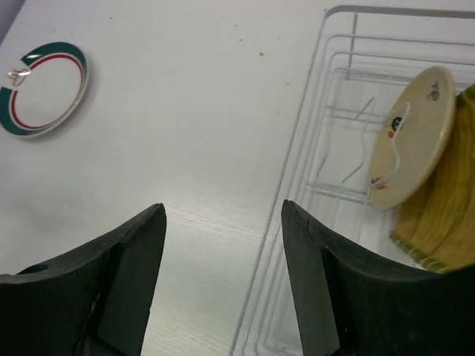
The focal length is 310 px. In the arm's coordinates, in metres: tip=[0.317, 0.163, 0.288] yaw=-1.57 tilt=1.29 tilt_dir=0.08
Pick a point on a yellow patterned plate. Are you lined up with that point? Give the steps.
Yellow patterned plate: pixel (452, 214)
Where the gripper would land if lowered vertically: (287, 265)
Error right in the image ≈ 0.156 m
Error up in the image ≈ 0.027 m
Image right, in the arm's axes = (cos(yaw), sin(yaw)) = (cos(-1.57), sin(-1.57)) = (0.001, -1.000)
Image up, in the arm's axes = (-sin(yaw), cos(yaw)) = (1.000, 0.001)
Move = error right * image right + error up * image up = 0.156 * (0.001, -1.000) + 0.027 * (1.000, 0.001) = (0.027, -0.156) m
New position = tip + move = (0.317, 0.163) + (0.027, -0.156) = (0.344, 0.007) m
Distance to move = sqrt(0.027^2 + (-0.156)^2) = 0.158 m
Lined up (within 0.02 m)? 0.158 >= 0.02, so no
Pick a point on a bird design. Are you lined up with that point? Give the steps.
Bird design: pixel (396, 124)
Where the gripper would land if lowered vertically: (287, 265)
Error right in the image ≈ 0.138 m
Error up in the image ≈ 0.142 m
Image right, in the arm's axes = (cos(yaw), sin(yaw)) = (cos(-1.57), sin(-1.57)) = (0.001, -1.000)
Image up, in the arm's axes = (-sin(yaw), cos(yaw)) = (1.000, 0.001)
Move = error right * image right + error up * image up = 0.138 * (0.001, -1.000) + 0.142 * (1.000, 0.001) = (0.142, -0.138) m
New position = tip + move = (0.317, 0.163) + (0.142, -0.138) = (0.459, 0.025) m
Distance to move = sqrt(0.142^2 + (-0.138)^2) = 0.198 m
Lined up (within 0.02 m)? 0.198 >= 0.02, so no
